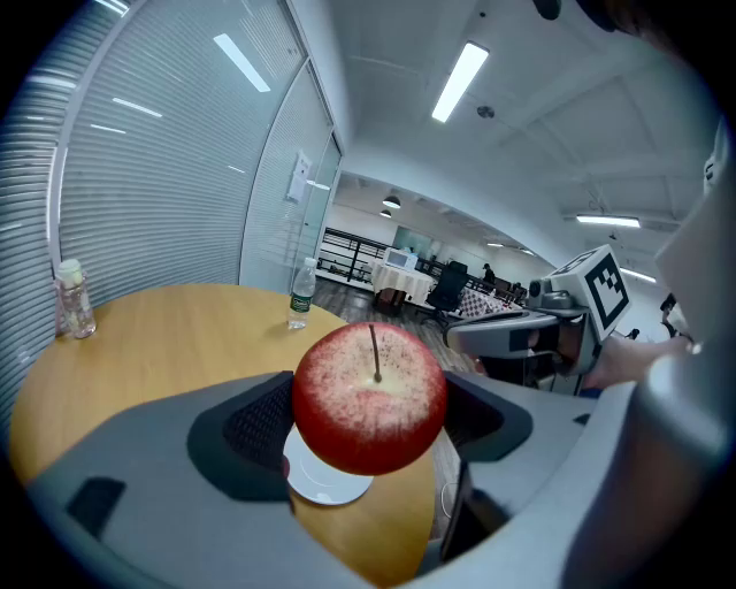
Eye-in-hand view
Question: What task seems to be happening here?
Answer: A gripper seems to be picking up or placing an apple near a white plate.

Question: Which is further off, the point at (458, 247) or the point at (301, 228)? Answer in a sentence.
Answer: Between the point at (458, 247) and the point at (301, 228), the one lying at greater depth is the point at (458, 247).

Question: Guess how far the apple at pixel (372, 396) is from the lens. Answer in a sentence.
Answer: The depth of the apple at pixel (372, 396) is 0.2 feet.

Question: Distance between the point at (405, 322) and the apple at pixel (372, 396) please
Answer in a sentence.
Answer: The estimated distance from the apple at pixel (372, 396) to the point at (405, 322) is 8.7 feet.

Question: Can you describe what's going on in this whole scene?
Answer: A gripper is holding a piece of fruit above a round wooden table in a bright, open office. Bottles and a white plate are on the table, next to glass partitions with blinds. Another device with a black-and-white square marker is on the right, and desks and chairs are visible in the background.

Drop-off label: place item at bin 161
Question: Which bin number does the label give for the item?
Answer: Bin 161

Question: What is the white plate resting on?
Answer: The round wooden table

